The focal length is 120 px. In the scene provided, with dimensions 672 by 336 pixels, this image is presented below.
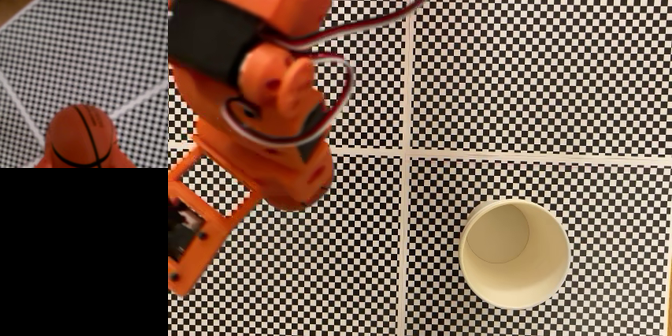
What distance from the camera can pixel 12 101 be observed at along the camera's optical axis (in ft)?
0.61

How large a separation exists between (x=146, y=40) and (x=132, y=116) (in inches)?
4.32

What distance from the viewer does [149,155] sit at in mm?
175

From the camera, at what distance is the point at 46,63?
183 millimetres

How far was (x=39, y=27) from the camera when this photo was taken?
0.18m

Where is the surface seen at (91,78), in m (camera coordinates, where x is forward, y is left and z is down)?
(0.180, -0.012, -0.008)

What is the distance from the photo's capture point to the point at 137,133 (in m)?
0.18

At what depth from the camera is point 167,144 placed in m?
0.17

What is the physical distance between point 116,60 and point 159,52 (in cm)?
5.9

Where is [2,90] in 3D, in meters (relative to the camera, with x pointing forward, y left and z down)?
(0.186, 0.128, 0.010)

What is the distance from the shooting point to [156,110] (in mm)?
175

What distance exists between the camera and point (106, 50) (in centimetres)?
17.9

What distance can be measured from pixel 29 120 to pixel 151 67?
194 mm

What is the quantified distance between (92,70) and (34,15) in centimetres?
12.3

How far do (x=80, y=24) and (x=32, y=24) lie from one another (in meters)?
0.07

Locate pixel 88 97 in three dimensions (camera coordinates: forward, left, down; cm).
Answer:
(18.2, -0.7, 2.0)

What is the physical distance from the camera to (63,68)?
7.17 inches

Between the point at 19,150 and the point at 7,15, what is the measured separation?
214 mm
